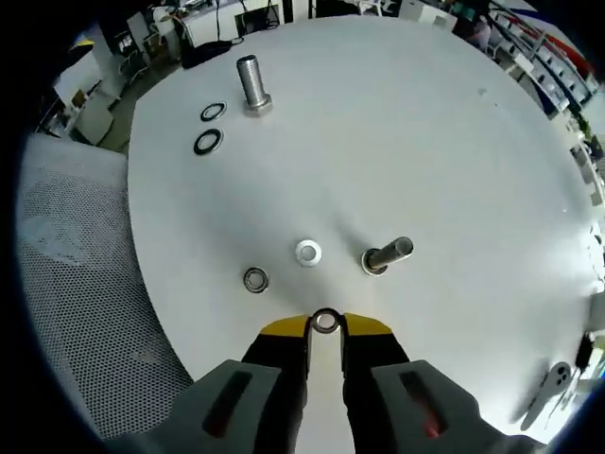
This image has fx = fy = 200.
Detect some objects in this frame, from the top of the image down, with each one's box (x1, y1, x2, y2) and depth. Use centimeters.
1. silver metal bolt: [236, 55, 272, 116]; 16.6 cm
2. black rubber washer: [194, 129, 223, 155]; 17.5 cm
3. silver metal bolt: [361, 236, 413, 275]; 11.9 cm
4. silver metal washer: [295, 239, 322, 267]; 14.0 cm

